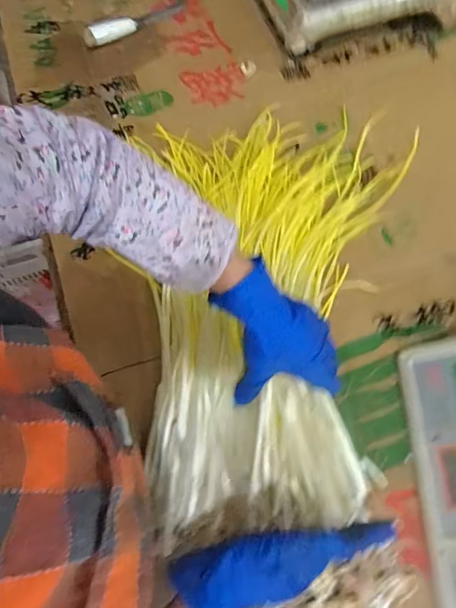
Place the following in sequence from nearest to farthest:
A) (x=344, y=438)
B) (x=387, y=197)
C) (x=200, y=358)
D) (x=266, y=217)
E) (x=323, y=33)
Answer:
(x=344, y=438) → (x=200, y=358) → (x=266, y=217) → (x=387, y=197) → (x=323, y=33)

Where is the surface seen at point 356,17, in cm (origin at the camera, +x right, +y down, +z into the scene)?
(19.6, -43.5, 65.9)

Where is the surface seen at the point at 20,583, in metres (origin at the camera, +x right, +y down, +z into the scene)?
(-0.094, 0.127, 0.197)

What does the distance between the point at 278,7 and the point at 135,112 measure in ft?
0.982

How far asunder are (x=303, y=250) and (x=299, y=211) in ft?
0.190

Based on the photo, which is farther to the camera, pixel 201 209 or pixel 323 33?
pixel 323 33

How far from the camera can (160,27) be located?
72.6cm

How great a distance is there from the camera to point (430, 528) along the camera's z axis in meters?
0.439

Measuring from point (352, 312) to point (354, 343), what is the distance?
0.040 meters

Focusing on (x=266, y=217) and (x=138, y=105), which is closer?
(x=266, y=217)

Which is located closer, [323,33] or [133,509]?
[133,509]

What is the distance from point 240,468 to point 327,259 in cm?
27.8

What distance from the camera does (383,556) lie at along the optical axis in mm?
447

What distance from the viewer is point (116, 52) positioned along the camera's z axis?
28.19 inches

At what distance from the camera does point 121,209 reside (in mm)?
342

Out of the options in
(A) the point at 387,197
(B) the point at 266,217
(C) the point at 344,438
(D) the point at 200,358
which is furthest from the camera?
(A) the point at 387,197

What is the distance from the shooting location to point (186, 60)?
70.7 cm

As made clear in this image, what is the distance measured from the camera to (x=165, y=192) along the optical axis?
359 mm

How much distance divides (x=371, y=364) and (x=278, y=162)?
30.4cm

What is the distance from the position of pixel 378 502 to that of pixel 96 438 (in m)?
0.333

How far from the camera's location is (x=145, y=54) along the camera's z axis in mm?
710

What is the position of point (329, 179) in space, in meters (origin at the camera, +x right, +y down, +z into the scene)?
(0.139, -0.171, 0.599)

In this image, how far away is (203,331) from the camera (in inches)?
19.69
